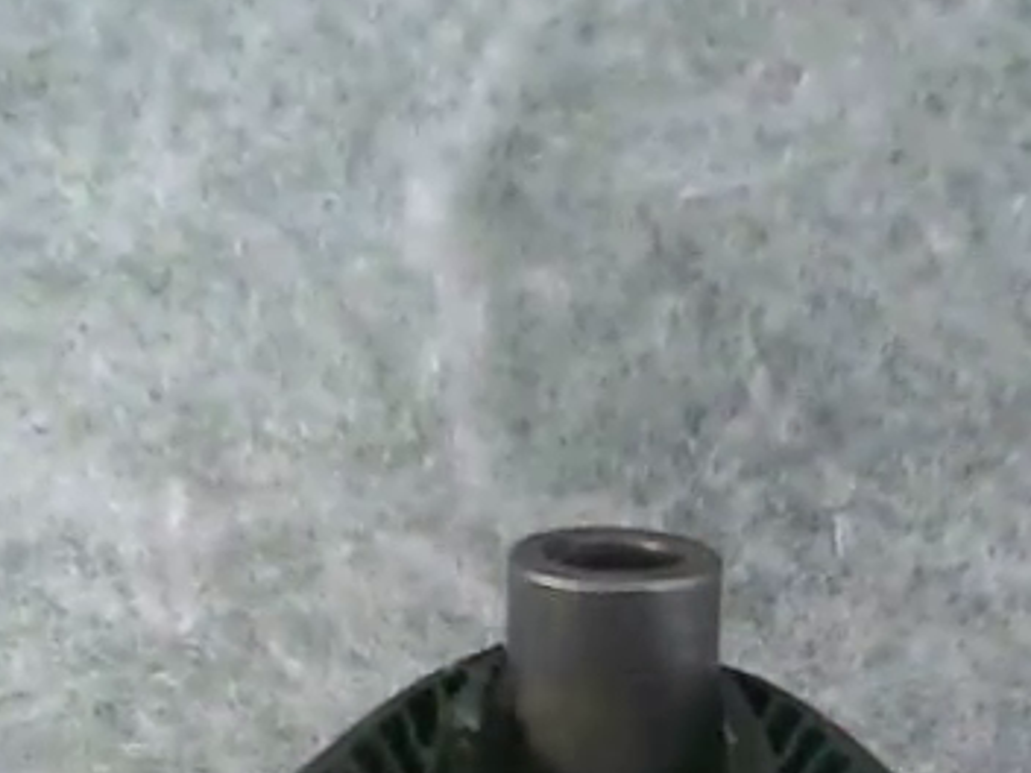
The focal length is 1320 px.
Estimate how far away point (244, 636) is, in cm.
15.9
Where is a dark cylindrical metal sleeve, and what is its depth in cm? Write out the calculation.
Pixel: (613, 610)
Endpoints: (524, 747), (702, 749)
Span in the image = sqrt((702 - 524)^2 + (749 - 747)^2) = 178 px
True span: about 1.6 cm
Depth = focal length * true span / span in the image = 1320 * 1.6 / 178 = 11.9 cm
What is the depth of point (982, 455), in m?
0.160
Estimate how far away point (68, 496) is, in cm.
15.8
